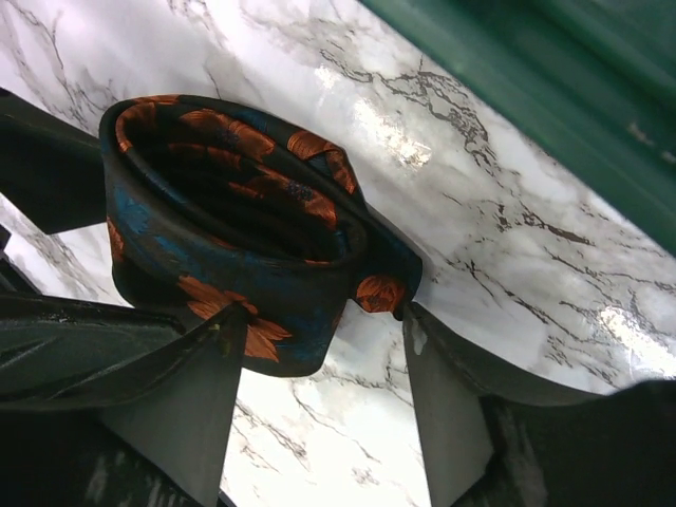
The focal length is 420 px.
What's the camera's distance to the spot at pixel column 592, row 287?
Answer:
~5.0 in
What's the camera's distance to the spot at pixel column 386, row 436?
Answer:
~7.7 in
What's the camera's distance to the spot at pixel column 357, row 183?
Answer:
~5.9 in
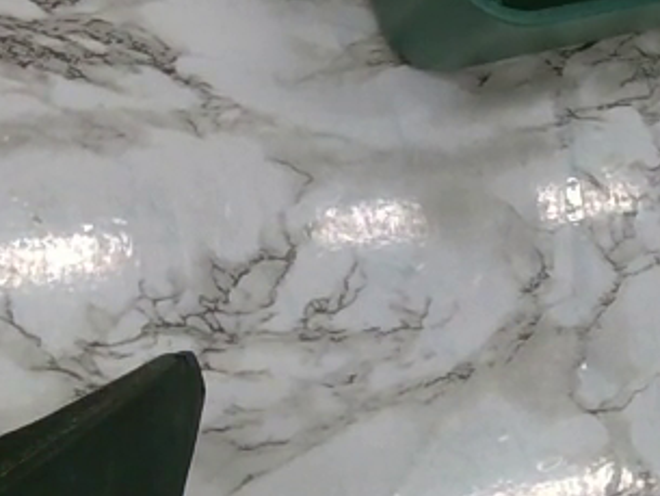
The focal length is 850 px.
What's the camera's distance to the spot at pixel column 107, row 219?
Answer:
~11.9 in
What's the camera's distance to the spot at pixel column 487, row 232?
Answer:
~13.2 in
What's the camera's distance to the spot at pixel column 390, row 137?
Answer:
~12.9 in
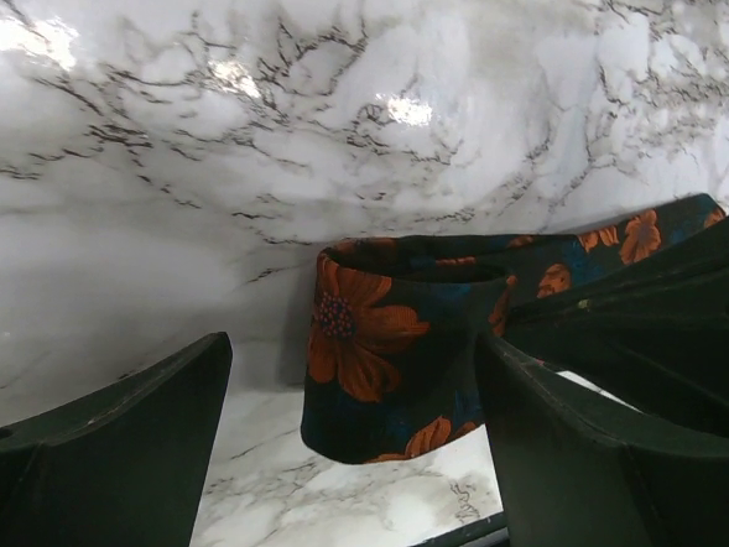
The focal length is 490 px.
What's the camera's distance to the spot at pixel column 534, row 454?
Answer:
~3.8 in
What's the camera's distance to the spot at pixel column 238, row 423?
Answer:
~6.8 in
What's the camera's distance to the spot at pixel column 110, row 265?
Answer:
~5.4 in
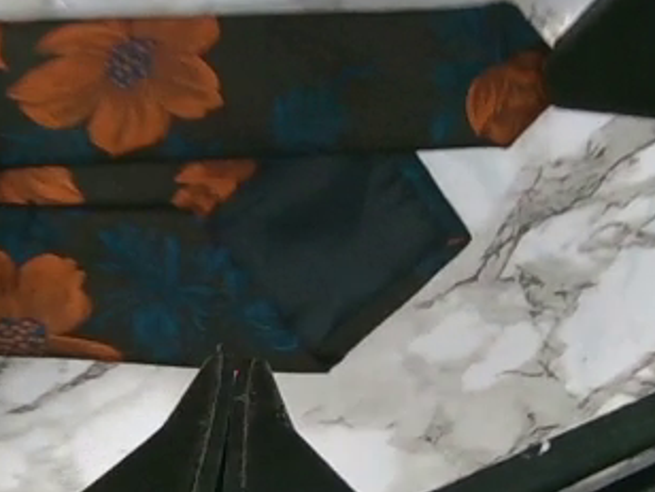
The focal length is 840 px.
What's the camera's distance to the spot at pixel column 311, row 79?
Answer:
~7.5 in
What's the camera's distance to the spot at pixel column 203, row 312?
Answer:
~8.0 in
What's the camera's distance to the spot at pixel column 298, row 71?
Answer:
~7.5 in
